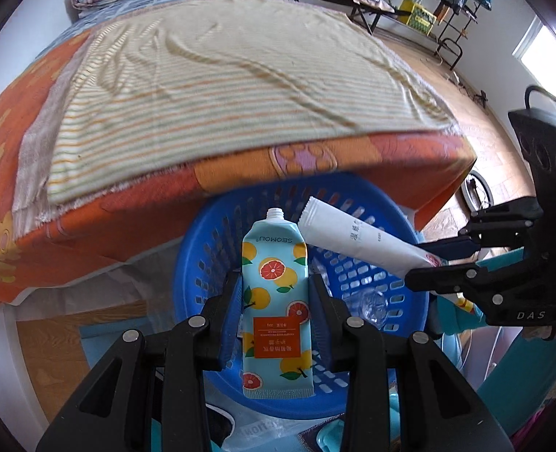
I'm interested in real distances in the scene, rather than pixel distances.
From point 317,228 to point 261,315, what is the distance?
0.203 feet

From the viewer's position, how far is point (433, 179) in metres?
0.294

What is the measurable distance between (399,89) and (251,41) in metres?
0.217

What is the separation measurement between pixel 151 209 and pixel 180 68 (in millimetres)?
155

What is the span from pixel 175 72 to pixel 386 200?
0.263 meters

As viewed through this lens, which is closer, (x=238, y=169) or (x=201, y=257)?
(x=238, y=169)

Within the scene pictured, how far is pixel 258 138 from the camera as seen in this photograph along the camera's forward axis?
159 mm

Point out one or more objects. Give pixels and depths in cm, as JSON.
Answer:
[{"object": "blue plastic basket", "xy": [201, 255], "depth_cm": 20.8}, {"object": "striped yellow sheet", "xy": [219, 73], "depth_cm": 17.5}]

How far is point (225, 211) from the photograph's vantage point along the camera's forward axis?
0.220 meters

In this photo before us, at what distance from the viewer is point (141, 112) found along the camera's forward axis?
0.146 m

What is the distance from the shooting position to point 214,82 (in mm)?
171

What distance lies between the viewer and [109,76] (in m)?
0.154

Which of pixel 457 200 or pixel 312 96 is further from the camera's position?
pixel 457 200

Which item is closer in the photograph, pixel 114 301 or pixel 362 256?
pixel 362 256

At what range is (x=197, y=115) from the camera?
0.155 metres

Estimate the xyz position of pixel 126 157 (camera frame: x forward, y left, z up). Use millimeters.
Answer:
(131, 111, 50)

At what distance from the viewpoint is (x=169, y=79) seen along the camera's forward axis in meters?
0.163

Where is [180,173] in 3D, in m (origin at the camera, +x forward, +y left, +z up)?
(0.139, 0.066, 0.036)
